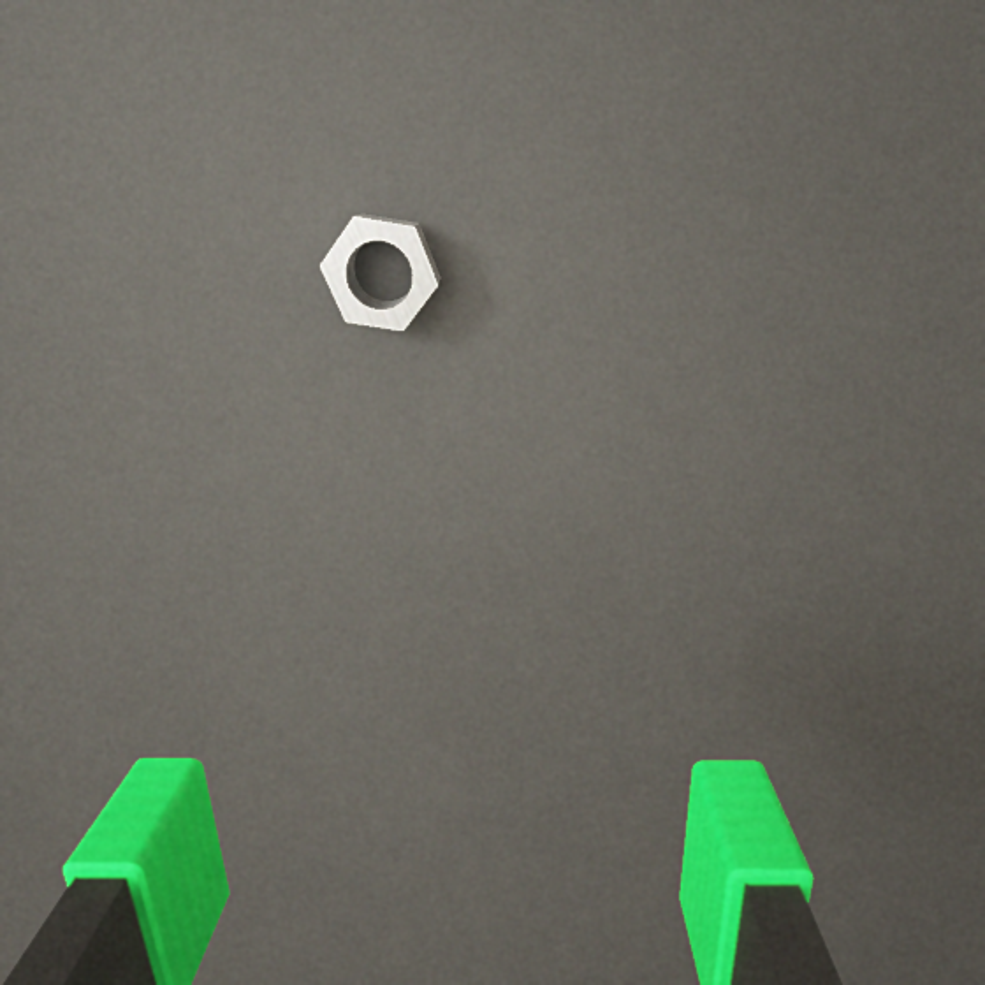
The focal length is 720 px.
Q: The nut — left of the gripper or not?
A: Yes.
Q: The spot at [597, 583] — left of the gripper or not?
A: No.
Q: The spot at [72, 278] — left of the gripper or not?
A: Yes.
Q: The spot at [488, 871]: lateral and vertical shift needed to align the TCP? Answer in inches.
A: right 0.0; down 6.5
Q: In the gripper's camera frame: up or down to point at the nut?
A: up
